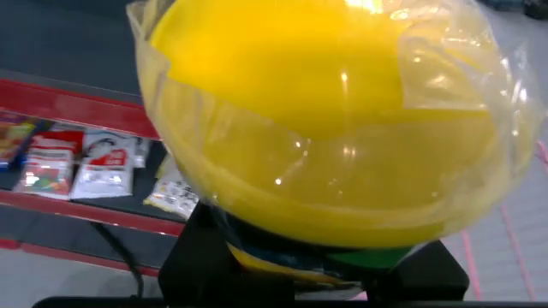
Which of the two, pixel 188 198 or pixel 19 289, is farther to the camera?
pixel 19 289

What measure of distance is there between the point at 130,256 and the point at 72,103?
2.705ft

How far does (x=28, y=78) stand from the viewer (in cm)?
31.4

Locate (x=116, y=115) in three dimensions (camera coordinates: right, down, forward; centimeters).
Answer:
(-17.6, -4.4, 31.5)

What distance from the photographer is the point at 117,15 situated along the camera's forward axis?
0.395 metres

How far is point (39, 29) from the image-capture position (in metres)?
0.361

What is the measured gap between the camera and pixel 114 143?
2.287 ft

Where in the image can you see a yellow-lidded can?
(325, 111)

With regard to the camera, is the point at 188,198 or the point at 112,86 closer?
the point at 112,86

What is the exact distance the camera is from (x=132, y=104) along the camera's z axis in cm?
30.8

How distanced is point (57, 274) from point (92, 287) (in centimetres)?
12.6

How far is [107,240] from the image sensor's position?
0.982m

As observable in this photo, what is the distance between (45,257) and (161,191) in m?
0.659

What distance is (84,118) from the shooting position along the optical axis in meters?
0.323

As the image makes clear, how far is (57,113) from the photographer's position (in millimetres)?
324

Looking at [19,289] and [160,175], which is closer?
[160,175]

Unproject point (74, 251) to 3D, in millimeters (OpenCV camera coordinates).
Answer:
(-677, 333, 954)

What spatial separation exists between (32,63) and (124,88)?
118mm
